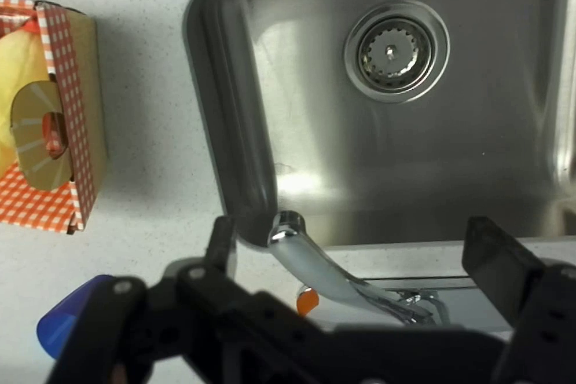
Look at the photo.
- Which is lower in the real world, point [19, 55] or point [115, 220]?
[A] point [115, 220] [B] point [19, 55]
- [A]
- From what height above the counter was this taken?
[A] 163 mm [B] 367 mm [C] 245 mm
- [B]
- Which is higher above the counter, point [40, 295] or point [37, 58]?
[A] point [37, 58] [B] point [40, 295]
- [A]
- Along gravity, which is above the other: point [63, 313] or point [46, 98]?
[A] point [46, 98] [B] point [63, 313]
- [A]
